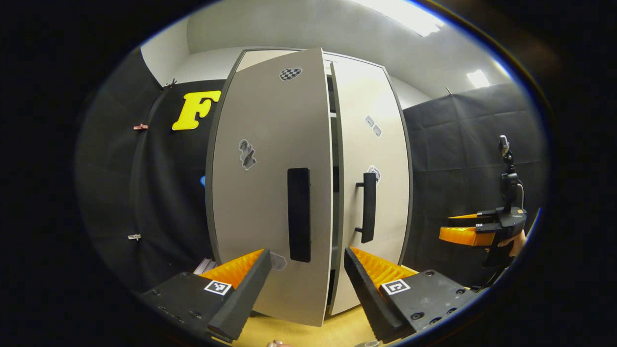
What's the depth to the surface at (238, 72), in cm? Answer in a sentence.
In camera coordinates, the surface at (238, 72) has a depth of 36.1 centimeters.
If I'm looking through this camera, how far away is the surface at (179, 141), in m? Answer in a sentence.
In this image, the depth of the surface at (179, 141) is roughly 0.663 meters.
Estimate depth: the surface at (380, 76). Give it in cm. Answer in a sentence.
The surface at (380, 76) appears at a camera distance of 47.5 centimeters.
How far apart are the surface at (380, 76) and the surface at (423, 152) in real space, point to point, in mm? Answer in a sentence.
distance from the surface at (380, 76) to the surface at (423, 152) is roughly 1078 millimeters
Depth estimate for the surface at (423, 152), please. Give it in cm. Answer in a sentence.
The depth of the surface at (423, 152) is 117.9 centimeters.
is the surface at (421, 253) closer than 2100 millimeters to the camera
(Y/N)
Y
